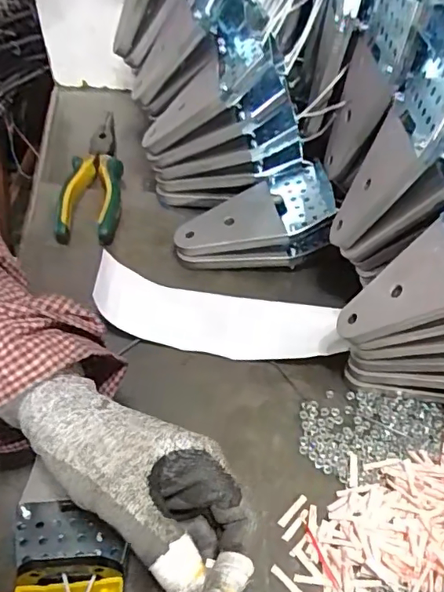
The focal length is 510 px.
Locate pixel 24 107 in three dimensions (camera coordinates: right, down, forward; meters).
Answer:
(-0.383, -0.352, 1.130)

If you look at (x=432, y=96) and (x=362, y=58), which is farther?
(x=362, y=58)

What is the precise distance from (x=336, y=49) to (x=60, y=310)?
283 mm

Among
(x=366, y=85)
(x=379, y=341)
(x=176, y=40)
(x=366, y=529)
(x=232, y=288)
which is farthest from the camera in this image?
(x=176, y=40)

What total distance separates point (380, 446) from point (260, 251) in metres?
0.199

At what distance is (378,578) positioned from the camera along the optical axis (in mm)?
296

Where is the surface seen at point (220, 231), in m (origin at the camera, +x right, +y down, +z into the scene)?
(0.000, -0.051, 0.473)

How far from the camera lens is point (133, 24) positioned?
559mm

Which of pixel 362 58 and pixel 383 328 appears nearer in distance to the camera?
pixel 383 328

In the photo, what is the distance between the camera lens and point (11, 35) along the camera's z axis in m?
0.651

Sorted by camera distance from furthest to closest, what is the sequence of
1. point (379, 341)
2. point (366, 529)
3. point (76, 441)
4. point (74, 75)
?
point (74, 75) > point (379, 341) > point (366, 529) > point (76, 441)

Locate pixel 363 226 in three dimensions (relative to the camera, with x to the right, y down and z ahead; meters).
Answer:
(0.104, -0.047, 0.389)

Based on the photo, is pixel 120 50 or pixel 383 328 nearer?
pixel 383 328

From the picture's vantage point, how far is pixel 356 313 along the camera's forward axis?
1.181 ft

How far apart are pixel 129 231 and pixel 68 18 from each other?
270 mm

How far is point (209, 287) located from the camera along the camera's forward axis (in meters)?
0.462

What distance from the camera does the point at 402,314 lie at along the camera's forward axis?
0.331m

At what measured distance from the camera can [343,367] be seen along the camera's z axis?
41.0cm

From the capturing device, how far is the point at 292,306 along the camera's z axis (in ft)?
1.455

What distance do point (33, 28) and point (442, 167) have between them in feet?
1.683

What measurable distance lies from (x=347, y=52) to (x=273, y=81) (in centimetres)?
6.9

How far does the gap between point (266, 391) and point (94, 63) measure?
446 millimetres

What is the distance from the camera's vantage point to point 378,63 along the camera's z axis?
0.380 metres
